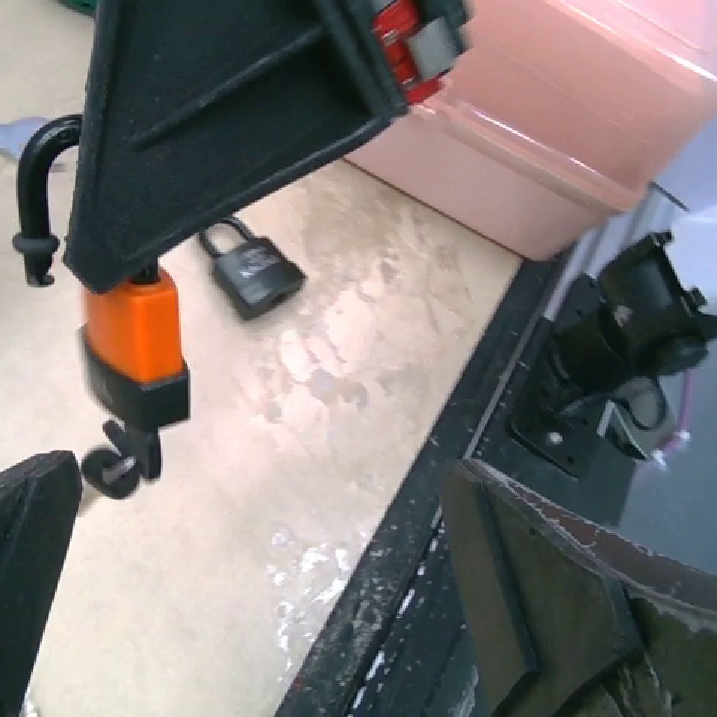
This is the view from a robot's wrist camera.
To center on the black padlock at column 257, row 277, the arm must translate left.
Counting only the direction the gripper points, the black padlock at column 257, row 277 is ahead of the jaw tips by 27.8 cm.
